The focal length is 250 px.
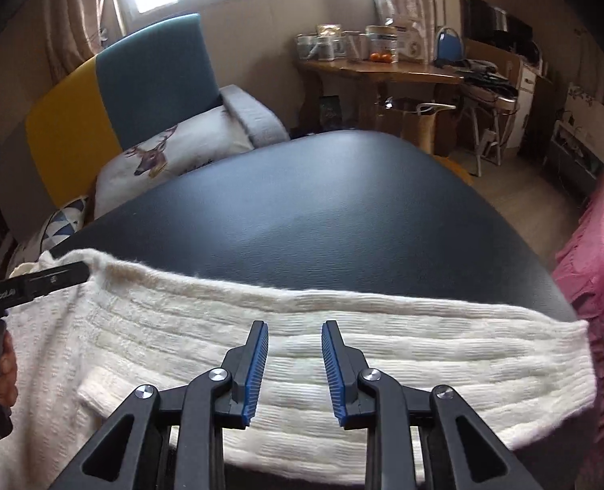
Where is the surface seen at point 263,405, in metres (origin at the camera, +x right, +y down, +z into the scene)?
(-0.021, 0.091, 0.118)

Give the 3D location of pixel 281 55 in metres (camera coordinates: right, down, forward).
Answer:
(-0.080, -0.834, 0.849)

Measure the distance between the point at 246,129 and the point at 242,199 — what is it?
0.260 m

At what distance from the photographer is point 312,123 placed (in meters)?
1.076

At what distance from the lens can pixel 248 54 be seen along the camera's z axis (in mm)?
800

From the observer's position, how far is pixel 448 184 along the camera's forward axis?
23.7 centimetres

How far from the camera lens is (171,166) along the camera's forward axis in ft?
1.751

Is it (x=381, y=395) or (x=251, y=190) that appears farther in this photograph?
(x=251, y=190)

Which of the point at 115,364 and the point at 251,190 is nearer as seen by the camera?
the point at 115,364

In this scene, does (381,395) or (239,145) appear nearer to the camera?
(381,395)

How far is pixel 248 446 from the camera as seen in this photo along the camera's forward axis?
4.01 inches

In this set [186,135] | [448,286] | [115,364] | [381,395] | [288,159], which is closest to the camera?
[381,395]

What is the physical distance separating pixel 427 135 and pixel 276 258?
2.924ft

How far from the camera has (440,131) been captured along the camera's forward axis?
33.55 inches

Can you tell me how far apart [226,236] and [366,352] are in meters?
0.152

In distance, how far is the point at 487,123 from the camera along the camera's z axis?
37.21 inches

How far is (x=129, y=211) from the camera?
278 millimetres

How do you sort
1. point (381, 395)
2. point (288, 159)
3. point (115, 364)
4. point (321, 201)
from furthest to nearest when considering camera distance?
point (288, 159) > point (321, 201) > point (115, 364) > point (381, 395)

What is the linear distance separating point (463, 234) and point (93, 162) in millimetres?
991

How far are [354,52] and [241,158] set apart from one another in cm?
75.1

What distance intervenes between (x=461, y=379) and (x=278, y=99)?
115.5 centimetres

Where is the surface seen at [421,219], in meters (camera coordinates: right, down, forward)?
(0.108, -0.024, 0.206)

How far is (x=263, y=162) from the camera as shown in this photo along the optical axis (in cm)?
29.7
